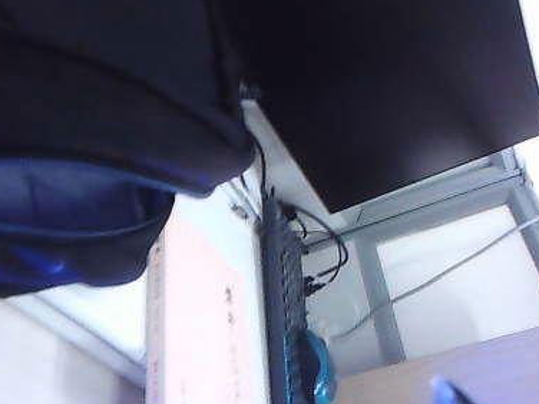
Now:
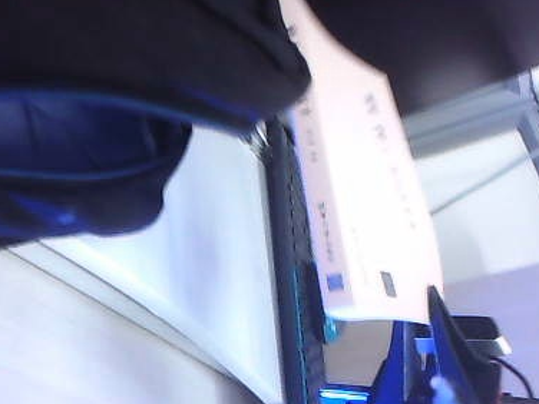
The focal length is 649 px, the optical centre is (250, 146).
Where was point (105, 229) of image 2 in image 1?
[93, 281]
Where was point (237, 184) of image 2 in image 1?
[230, 251]
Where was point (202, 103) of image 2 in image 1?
[157, 172]
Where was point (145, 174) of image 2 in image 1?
[130, 234]
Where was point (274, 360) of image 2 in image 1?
out of view
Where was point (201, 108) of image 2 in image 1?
[156, 175]
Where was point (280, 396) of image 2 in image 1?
out of view
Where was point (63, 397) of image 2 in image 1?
out of view
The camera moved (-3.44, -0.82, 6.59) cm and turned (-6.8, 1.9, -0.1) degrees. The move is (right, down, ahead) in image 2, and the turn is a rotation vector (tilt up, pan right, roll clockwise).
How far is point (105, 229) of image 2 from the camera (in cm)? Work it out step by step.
Same point in image 1: (93, 281)
Lens distortion: small
Without the rotation = (93, 281) rotated by (6.8, -1.9, 0.1) degrees = (73, 203)
Disparity in x = 73 − 105 = -32 px
Pixels from centre = 73 − 250 = -177 px
Depth = (focal length × move right − pixels from centre × move ahead) / disparity = (649 × (-3.44) − (-177) × 6.59) / (-32) = (-2232.56 − (-1166.43)) / (-32) = -1066.13 / (-32) = 33.3 cm
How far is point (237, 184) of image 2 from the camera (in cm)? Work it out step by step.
Same point in image 1: (230, 251)
Lens distortion: small
Without the rotation = (230, 251) rotated by (6.8, -1.9, 0.1) degrees = (209, 173)
Disparity in x = 209 − 237 = -28 px
Pixels from centre = 209 − 250 = -41 px
Depth = (focal length × move right − pixels from centre × move ahead) / disparity = (649 × (-3.44) − (-41) × 6.59) / (-28) = (-2232.56 − (-270.19)) / (-28) = -1962.37 / (-28) = 70.1 cm
